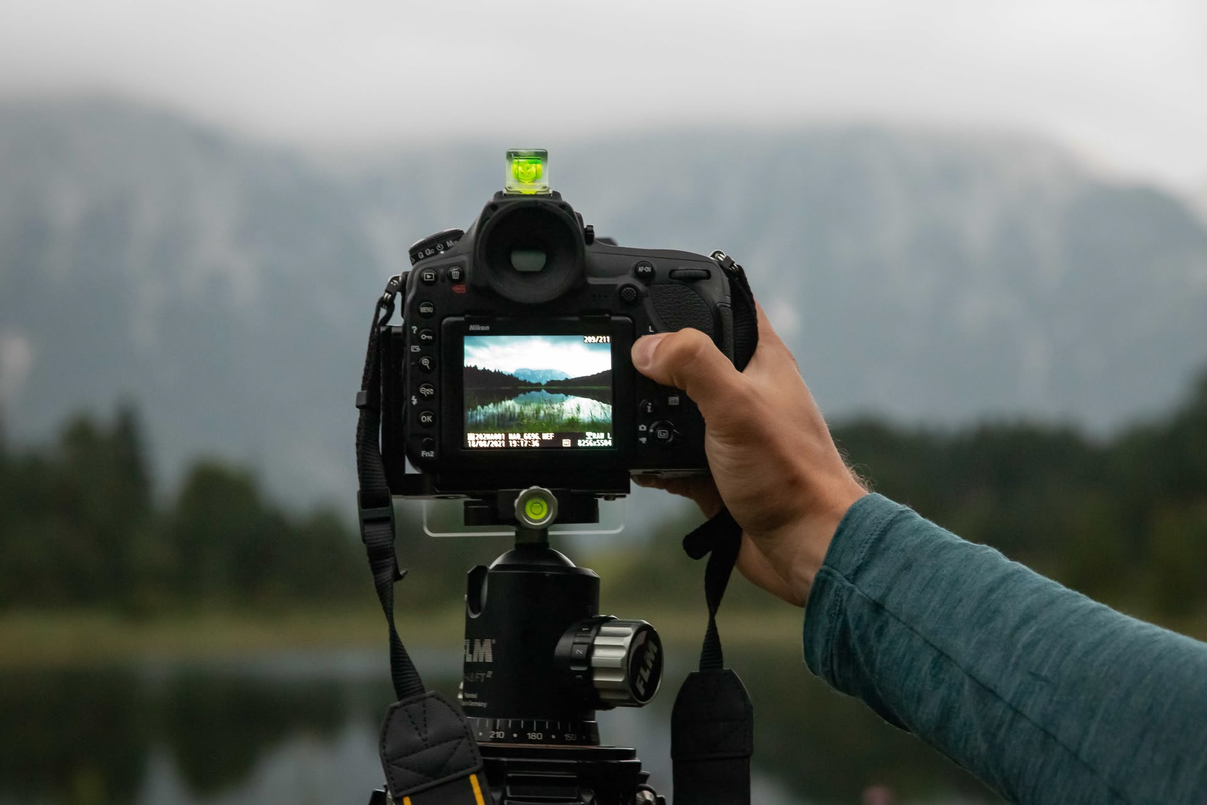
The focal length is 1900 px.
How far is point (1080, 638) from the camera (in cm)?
60.7
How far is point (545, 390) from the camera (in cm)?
81.9
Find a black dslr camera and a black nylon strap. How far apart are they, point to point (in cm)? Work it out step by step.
Black dslr camera: pixel (544, 350), depth ≈ 82.2 cm
Black nylon strap: pixel (381, 497), depth ≈ 80.9 cm
Difference in the image plane ≈ 9.3 cm
Depth difference = 82.2 - 80.9 = 1.3 cm
Distance = √(difference in the image plane² + depth difference²) = √(9.3² + 1.3²) = 9.4 cm
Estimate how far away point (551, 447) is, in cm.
81.8
